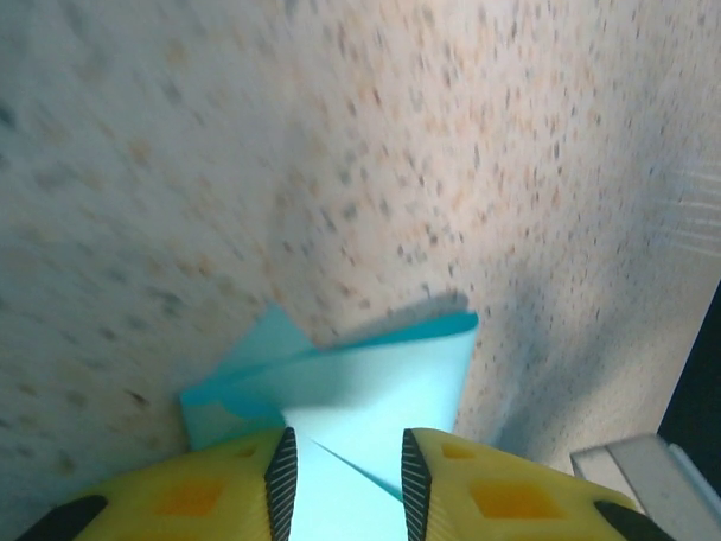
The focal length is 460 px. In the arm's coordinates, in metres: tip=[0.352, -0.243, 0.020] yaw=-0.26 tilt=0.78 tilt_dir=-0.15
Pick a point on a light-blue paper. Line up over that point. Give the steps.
Light-blue paper: at (348, 399)
Where the gripper would land: (319, 429)
Offset right in the image ≈ 0.008 m
Offset up in the image ≈ 0.004 m
Image right, in the arm's axes = (cos(yaw), sin(yaw)) = (cos(-0.26), sin(-0.26)) = (0.966, -0.257)
Image up, in the arm's axes = (-sin(yaw), cos(yaw)) = (0.257, 0.966)
Move = offset right × image right + offset up × image up = 0.008 × (0.966, -0.257) + 0.004 × (0.257, 0.966) = (0.009, 0.002) m
Target = tip + move = (0.352, -0.243) + (0.009, 0.002) = (0.361, -0.241) m
Distance to move = √(0.009² + 0.002²) = 0.009 m
Already lined up (within 0.02 m)? 0.009 < 0.02, so yes
